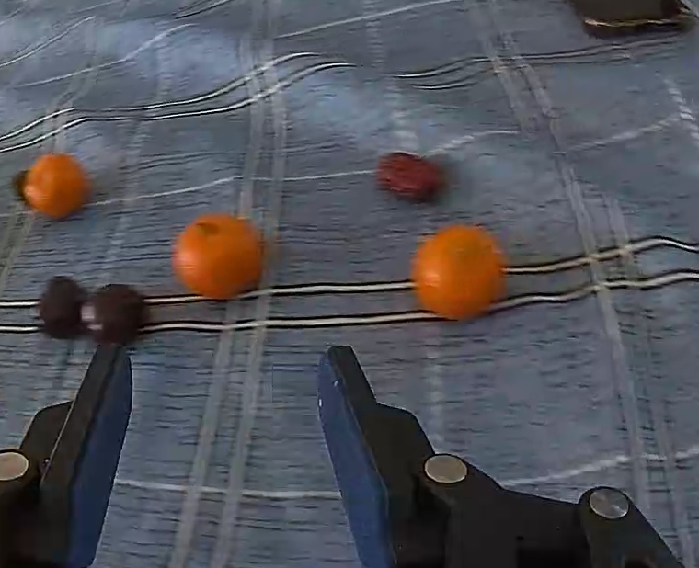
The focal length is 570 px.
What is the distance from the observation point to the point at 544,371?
0.200 metres

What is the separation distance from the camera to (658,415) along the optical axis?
17.6 cm

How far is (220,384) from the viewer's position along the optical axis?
22.1cm

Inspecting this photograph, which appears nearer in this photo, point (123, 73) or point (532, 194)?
point (532, 194)

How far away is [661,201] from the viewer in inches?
8.91

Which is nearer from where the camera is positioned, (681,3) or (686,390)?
(686,390)

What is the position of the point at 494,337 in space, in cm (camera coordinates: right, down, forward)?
(5.7, 2.1, 21.4)

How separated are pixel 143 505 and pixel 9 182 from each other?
9.99 inches

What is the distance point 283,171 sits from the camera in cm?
28.7

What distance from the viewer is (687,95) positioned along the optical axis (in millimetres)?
247

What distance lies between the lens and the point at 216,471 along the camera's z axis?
0.198 meters

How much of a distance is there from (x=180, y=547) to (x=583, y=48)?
1.082 feet

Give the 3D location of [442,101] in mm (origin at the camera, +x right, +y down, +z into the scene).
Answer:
(50, -89, 272)

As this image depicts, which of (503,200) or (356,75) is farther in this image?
(356,75)

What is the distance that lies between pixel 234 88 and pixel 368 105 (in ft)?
0.323

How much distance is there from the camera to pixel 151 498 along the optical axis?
193 mm

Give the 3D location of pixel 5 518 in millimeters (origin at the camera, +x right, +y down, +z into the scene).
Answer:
(-44, 34, 61)

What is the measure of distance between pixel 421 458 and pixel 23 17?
62.7 centimetres

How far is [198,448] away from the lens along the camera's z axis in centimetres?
20.4

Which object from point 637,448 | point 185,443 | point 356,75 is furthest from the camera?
point 356,75

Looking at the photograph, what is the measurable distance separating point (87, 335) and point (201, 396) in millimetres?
70

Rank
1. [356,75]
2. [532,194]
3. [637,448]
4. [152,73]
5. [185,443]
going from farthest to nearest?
[152,73]
[356,75]
[532,194]
[185,443]
[637,448]

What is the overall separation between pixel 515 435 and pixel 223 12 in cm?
37.0
